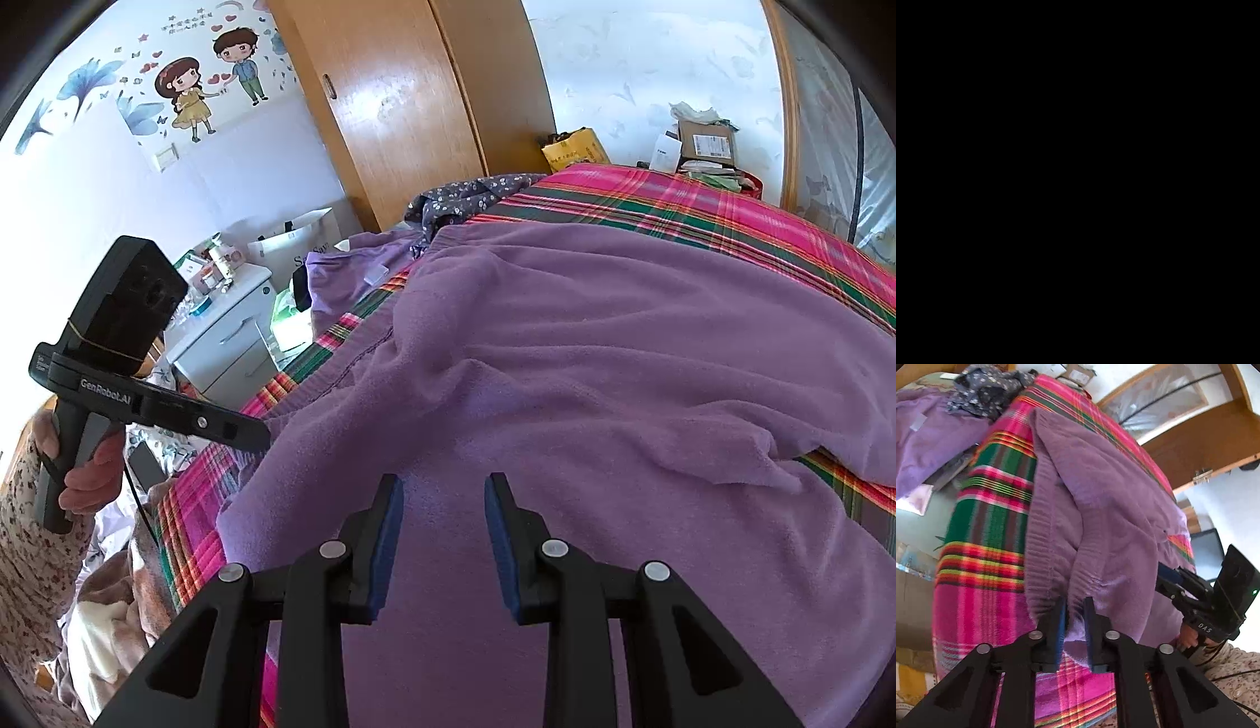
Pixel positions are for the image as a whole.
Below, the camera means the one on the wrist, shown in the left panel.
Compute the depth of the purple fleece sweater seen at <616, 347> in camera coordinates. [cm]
16.5 centimeters

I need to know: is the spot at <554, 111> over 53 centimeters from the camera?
yes

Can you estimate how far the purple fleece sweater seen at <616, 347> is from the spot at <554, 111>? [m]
1.468 meters

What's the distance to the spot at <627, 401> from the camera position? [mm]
148 millimeters

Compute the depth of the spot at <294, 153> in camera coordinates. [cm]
111.2 centimeters

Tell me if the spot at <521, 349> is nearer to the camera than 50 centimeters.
yes

